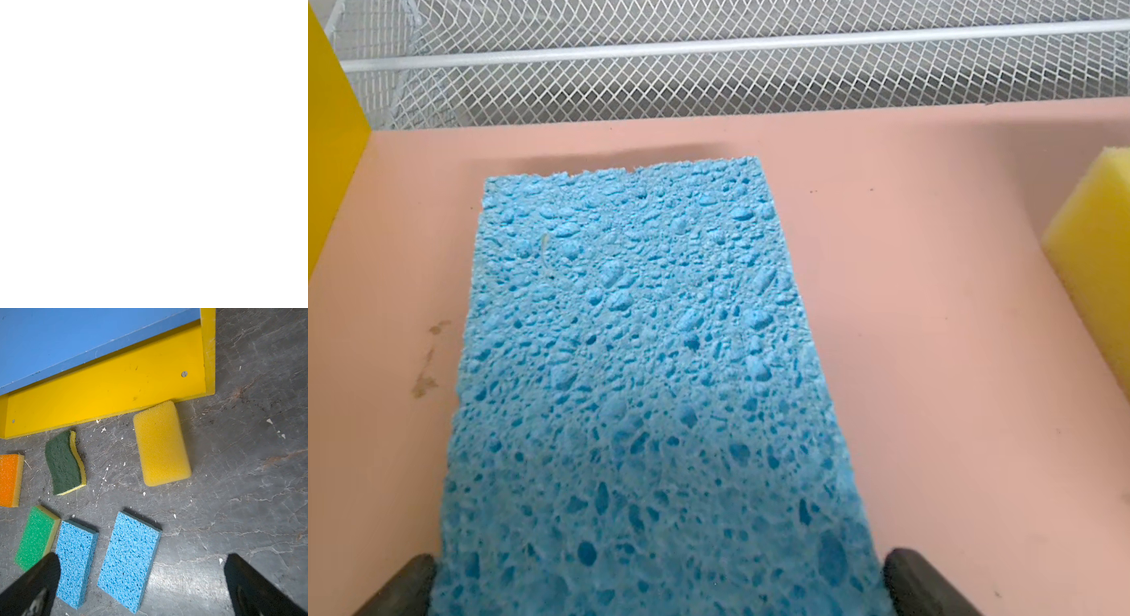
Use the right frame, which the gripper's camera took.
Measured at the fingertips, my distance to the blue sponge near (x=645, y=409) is 1.2 inches.
